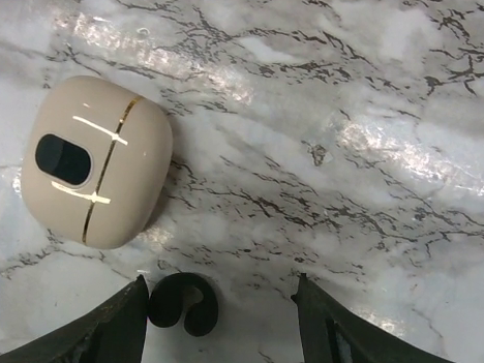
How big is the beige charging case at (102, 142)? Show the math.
Physical span ≈ 5.2 cm
Opposite edges: (68, 238), (122, 88)
Span in the image = √((122 − 68)² + (238 − 88)²) = 159 px
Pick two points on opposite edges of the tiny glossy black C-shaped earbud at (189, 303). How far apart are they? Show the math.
Physical span ≈ 2.6 cm
Opposite edges: (152, 293), (217, 311)
Span in the image = √((217 − 152)² + (311 − 293)²) = 67 px
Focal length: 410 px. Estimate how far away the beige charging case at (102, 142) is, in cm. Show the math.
Depth = focal length × physical span / span in the image = 410 × 5.2 / 159 = 13.4 cm
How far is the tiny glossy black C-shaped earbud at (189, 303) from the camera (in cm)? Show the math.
Depth = focal length × physical span / span in the image = 410 × 2.6 / 67 = 15.9 cm
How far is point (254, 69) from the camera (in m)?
0.14
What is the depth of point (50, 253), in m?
0.16
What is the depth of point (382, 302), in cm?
15.1
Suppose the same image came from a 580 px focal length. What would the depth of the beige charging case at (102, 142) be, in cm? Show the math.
Depth = focal length × physical span / span in the image = 580 × 5.2 / 159 = 19.0 cm
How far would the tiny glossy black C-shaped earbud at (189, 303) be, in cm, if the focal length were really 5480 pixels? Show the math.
Depth = focal length × physical span / span in the image = 5480 × 2.6 / 67 = 212.7 cm
